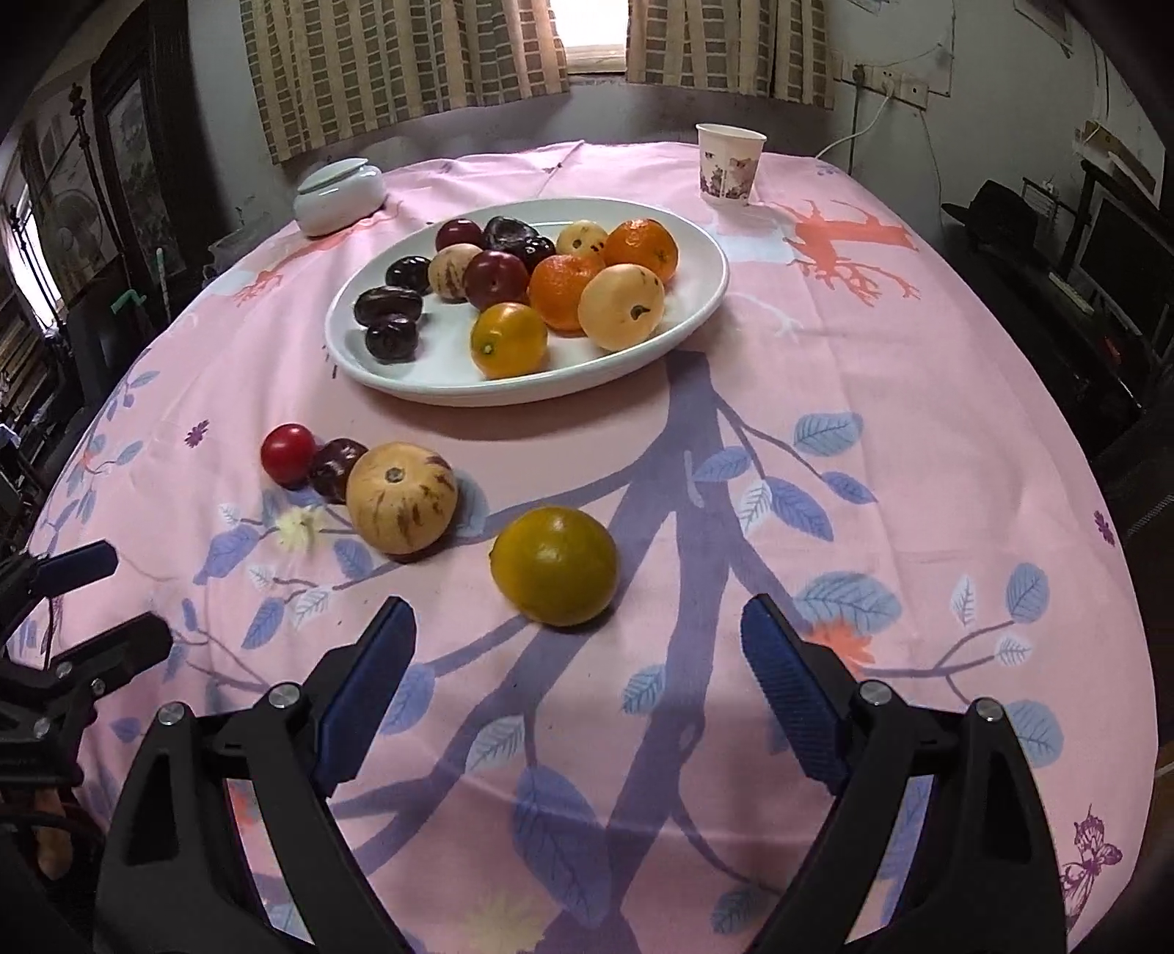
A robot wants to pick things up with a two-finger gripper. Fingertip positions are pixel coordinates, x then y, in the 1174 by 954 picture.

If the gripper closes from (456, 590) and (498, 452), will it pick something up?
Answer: No

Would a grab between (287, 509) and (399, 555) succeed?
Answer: No

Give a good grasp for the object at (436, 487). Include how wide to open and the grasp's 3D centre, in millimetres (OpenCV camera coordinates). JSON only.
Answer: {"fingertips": [[345, 556], [476, 464]], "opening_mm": 68, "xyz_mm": [-70, 12, 175]}

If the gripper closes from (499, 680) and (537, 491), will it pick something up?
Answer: Yes

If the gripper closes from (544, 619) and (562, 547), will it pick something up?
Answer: No

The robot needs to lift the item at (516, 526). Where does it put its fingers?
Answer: [[464, 540], [666, 627]]

